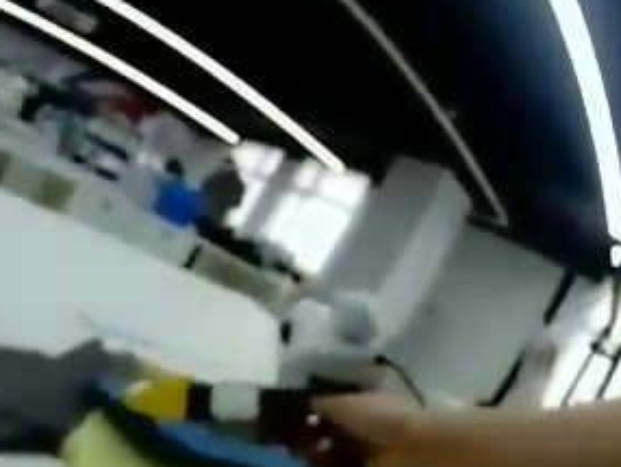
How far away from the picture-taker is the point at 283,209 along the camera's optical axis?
596.5 centimetres

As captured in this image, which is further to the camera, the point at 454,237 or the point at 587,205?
the point at 454,237

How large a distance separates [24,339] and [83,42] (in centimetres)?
610.4

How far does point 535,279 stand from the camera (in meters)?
4.61

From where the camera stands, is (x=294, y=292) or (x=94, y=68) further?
(x=94, y=68)

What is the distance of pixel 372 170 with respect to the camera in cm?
554.8

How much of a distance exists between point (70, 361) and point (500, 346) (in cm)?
474.3

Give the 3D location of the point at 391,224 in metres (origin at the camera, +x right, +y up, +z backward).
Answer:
(0.841, 0.107, -4.730)

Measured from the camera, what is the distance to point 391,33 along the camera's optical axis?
3.16m

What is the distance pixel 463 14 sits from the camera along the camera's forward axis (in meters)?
2.78

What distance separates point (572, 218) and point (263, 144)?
3969 mm

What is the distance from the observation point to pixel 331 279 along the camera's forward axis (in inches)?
190.20

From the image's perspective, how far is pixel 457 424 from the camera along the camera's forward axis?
0.31m

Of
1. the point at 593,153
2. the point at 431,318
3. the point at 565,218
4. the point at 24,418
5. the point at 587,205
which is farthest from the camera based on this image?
the point at 431,318

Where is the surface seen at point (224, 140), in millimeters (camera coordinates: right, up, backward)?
(-1138, 1313, -6252)

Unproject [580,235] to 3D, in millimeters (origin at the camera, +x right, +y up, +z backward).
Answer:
(2825, 122, -4213)

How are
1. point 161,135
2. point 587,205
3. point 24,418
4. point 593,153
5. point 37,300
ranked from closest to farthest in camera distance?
1. point 24,418
2. point 37,300
3. point 593,153
4. point 587,205
5. point 161,135

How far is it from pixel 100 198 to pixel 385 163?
3689 millimetres

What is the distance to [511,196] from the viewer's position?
4.54 meters

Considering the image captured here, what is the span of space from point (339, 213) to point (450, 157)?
5.021ft

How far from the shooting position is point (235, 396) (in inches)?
11.83

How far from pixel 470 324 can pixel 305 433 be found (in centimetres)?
478.0

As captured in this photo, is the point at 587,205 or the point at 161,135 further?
the point at 161,135
